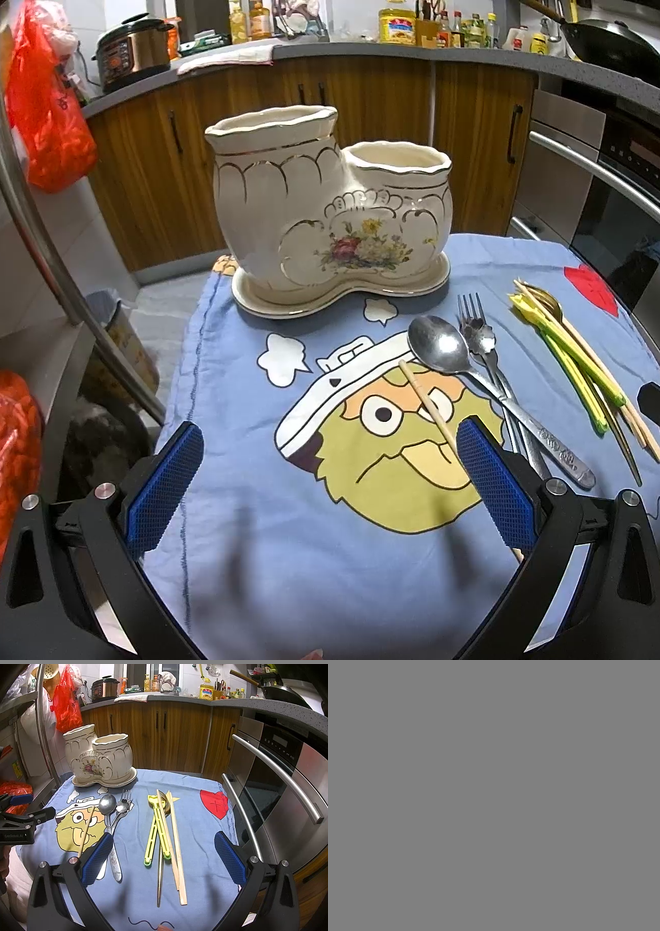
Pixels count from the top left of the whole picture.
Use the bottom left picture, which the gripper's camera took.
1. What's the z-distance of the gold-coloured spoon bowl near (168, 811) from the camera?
23.6 cm
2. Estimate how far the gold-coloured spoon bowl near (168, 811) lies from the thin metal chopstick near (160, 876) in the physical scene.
12.1 cm
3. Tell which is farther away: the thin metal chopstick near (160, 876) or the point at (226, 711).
the point at (226, 711)
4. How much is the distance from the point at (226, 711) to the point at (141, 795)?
71.0 cm
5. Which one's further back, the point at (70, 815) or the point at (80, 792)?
the point at (80, 792)
